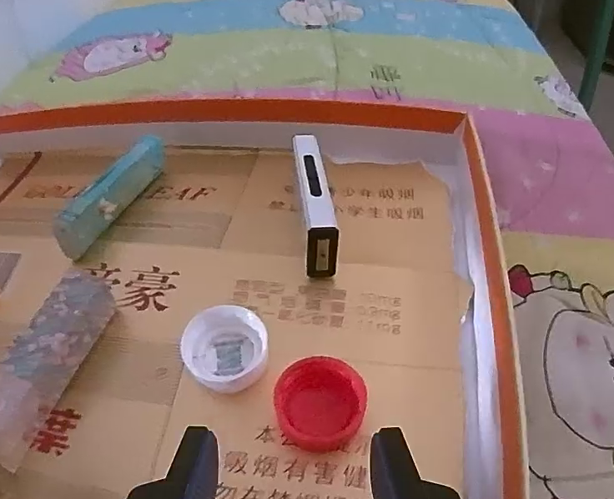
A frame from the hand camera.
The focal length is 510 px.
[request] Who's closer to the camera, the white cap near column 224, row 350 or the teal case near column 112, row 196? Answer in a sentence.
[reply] Measured from the camera, the closer of the white cap near column 224, row 350 and the teal case near column 112, row 196 is the white cap.
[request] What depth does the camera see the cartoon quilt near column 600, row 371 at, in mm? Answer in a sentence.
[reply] In this image, the depth of the cartoon quilt near column 600, row 371 is roughly 178 mm.
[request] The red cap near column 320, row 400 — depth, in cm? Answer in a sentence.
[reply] Measured from the camera, the red cap near column 320, row 400 is 16.7 cm away.
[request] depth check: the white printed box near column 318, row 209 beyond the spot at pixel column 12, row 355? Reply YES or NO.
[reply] YES
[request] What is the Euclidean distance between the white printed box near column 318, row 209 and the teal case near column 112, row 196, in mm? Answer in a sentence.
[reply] The distance separating the white printed box near column 318, row 209 and the teal case near column 112, row 196 is roughly 100 mm.
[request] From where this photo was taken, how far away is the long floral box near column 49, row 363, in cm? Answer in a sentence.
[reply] In this image, the depth of the long floral box near column 49, row 363 is roughly 16.4 cm.
